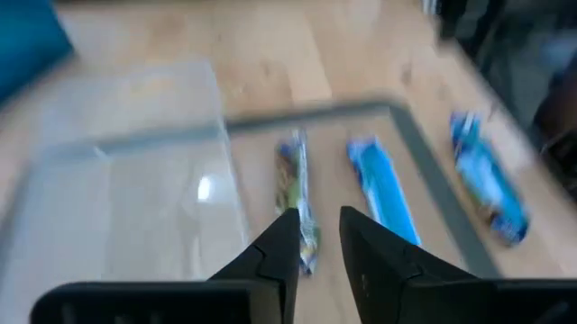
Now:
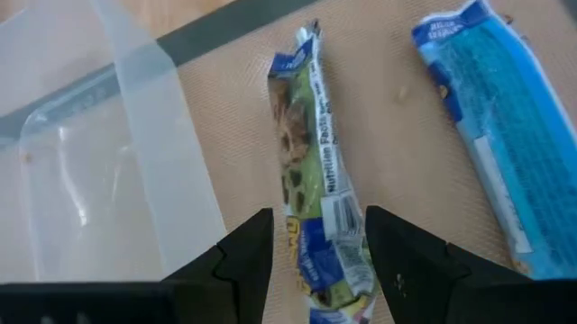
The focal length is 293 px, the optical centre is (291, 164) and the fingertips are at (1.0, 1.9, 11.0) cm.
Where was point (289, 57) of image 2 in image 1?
[290, 145]
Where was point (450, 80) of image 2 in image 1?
[360, 168]
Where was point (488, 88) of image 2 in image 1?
[374, 172]
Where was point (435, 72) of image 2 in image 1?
[354, 164]
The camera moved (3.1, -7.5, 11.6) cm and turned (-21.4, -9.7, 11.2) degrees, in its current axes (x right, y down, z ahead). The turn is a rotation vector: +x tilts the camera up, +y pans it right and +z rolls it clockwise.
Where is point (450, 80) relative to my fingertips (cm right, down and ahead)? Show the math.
Match in image 1: (360, 168)
Lens distortion: small
With the camera's turn undone = (360, 168) rotated by (21.4, 9.7, -11.2) degrees = (411, 29)
Disparity in y = 29 - 80 = -51 px
Pixels from centre = 29 - 164 = -135 px
Depth = (focal length · move down - pixels from centre · move ahead) / disparity = (293 · (-7.5) - (-135) · 11.6) / (-51) = (-2197.5 - (-1566)) / (-51) = -631.5 / (-51) = 12.4 cm
Right of the camera = (x - centre x) · depth / focal length = (450 - 291) · 12.4 / 293 = 6.7 cm
Down from the camera = (y - centre y) · depth / focal length = (80 - 164) · 12.4 / 293 = -3.6 cm
From the fingertips = (right, down, depth) - fingertips = (6.7, -3.6, 12.4) - (1.0, 1.9, 11.0) = (5.7, -5.5, 1.4) cm
If I closed now, would that point be between the fingertips? no
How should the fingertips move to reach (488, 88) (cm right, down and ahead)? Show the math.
Match in image 1: (374, 172)
Lens distortion: small
With the camera's turn undone = (374, 172) rotated by (21.4, 9.7, -11.2) degrees = (428, 30)
Disparity in x = 428 - 488 = -60 px
Pixels from centre = 428 - 291 = 137 px
Depth = (focal length · move right - pixels from centre · move ahead) / disparity = (293 · 3.1 - 137 · 11.6) / (-60) = (908.3 - 1589.2) / (-60) = -680.9 / (-60) = 11.3 cm
Right of the camera = (x - centre x) · depth / focal length = (488 - 291) · 11.3 / 293 = 7.6 cm
Down from the camera = (y - centre y) · depth / focal length = (88 - 164) · 11.3 / 293 = -2.9 cm
From the fingertips = (right, down, depth) - fingertips = (7.6, -2.9, 11.3) - (1.0, 1.9, 11.0) = (6.6, -4.8, 0.3) cm
If I closed now, would that point be between the fingertips? no
